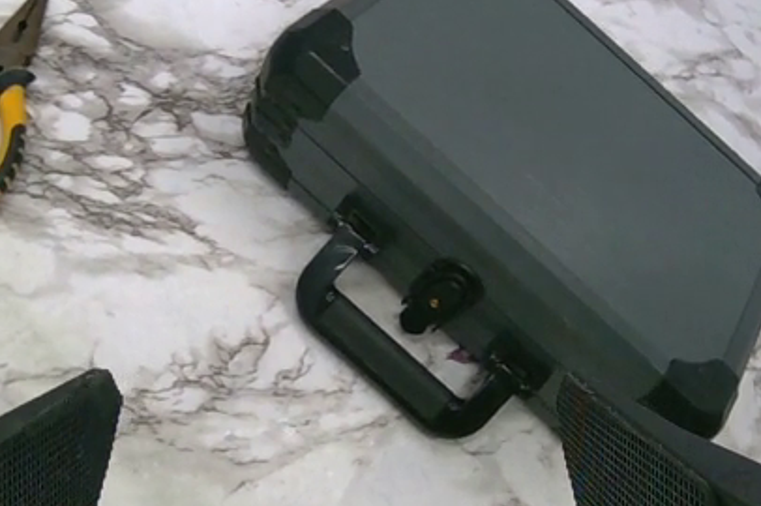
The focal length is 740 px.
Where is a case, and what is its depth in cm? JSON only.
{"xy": [482, 148], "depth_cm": 40.2}
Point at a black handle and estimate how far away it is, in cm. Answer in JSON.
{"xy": [411, 386], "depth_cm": 41.6}
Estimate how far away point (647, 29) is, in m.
0.697
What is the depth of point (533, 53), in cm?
45.1
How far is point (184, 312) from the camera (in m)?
0.405
